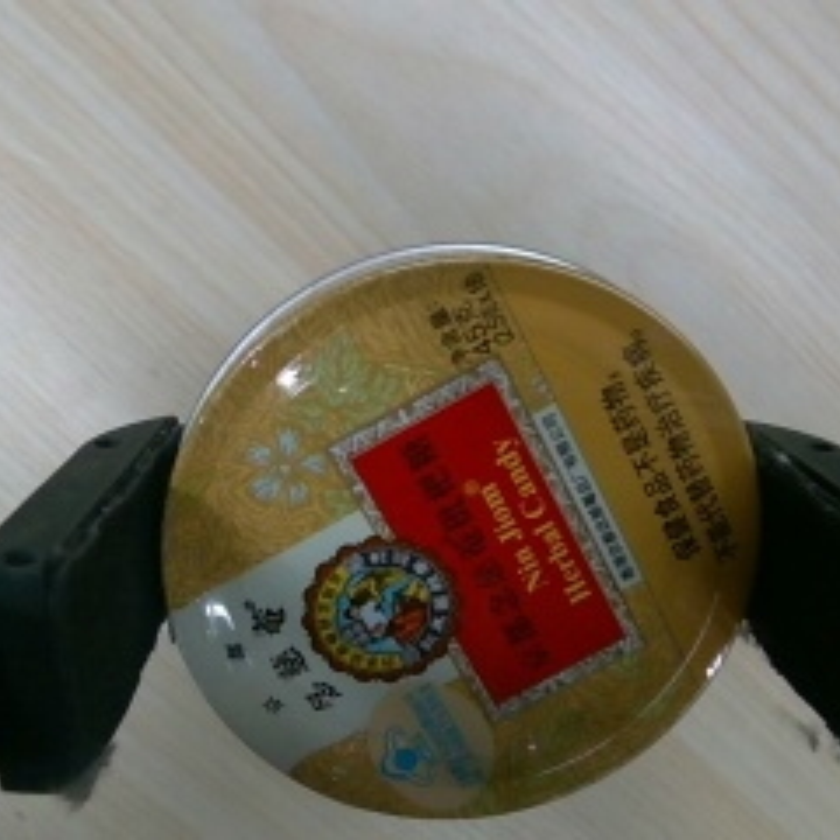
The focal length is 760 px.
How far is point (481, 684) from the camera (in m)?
0.079
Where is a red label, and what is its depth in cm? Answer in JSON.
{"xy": [453, 477], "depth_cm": 7.4}
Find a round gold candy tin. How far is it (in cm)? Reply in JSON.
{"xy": [463, 530], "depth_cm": 7.5}
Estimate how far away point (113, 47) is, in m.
0.141
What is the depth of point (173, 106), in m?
0.144
